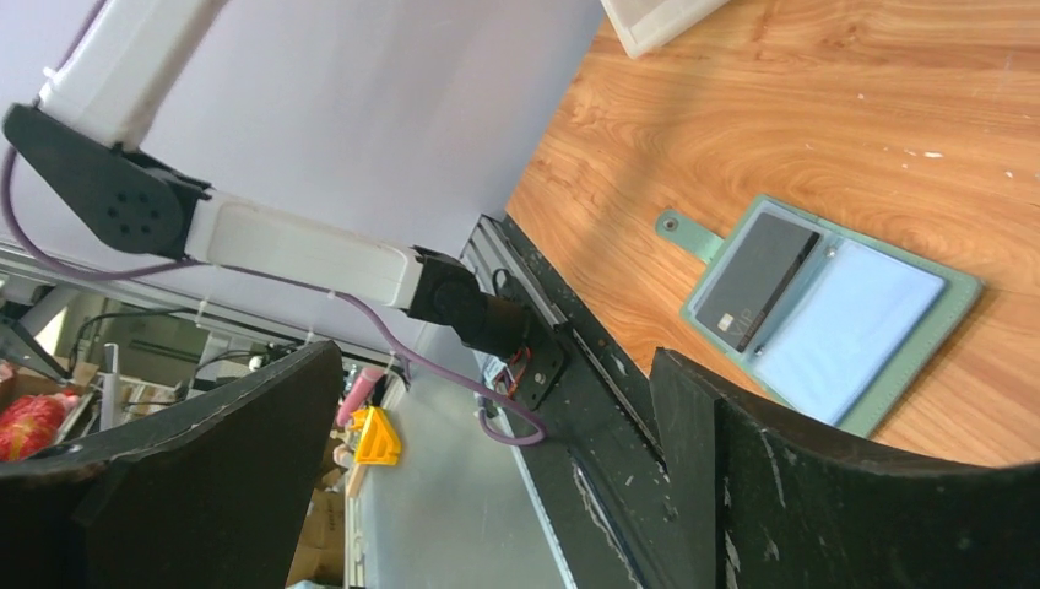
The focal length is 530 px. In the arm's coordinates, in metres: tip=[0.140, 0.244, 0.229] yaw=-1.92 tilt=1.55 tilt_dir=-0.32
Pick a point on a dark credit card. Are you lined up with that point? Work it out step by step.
Dark credit card: pixel (753, 280)
Going straight down, the gripper lands at: (896, 488)
Offset right in the image ≈ -0.027 m
Offset up in the image ≈ 0.138 m
Image right, in the arm's axes = (cos(yaw), sin(yaw)) = (cos(-1.92), sin(-1.92)) = (-0.342, -0.940)
Image up, in the arm's axes = (-sin(yaw), cos(yaw)) = (0.940, -0.342)
Move = offset right × image right + offset up × image up = -0.027 × (-0.342, -0.940) + 0.138 × (0.940, -0.342) = (0.139, -0.022) m
Target = tip + move = (0.140, 0.244) + (0.139, -0.022) = (0.279, 0.222) m
Length of the move = √(0.139² + (-0.022)²) = 0.141 m
Lined up (within 0.02 m)? 0.141 ≥ 0.02, so no
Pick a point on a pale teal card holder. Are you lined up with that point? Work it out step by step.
Pale teal card holder: pixel (859, 322)
Going straight down, the gripper lands at: (896, 488)
Offset right in the image ≈ 0.019 m (measured parallel to the ground, though from here the point appears left of the landing spot)
Offset up in the image ≈ 0.079 m
Image right, in the arm's axes = (cos(yaw), sin(yaw)) = (cos(-1.92), sin(-1.92)) = (-0.342, -0.940)
Image up, in the arm's axes = (-sin(yaw), cos(yaw)) = (0.940, -0.342)
Move = offset right × image right + offset up × image up = 0.019 × (-0.342, -0.940) + 0.079 × (0.940, -0.342) = (0.068, -0.045) m
Target = tip + move = (0.140, 0.244) + (0.068, -0.045) = (0.208, 0.199) m
Length of the move = √(0.068² + (-0.045)²) = 0.082 m
Lined up (within 0.02 m)? 0.082 ≥ 0.02, so no
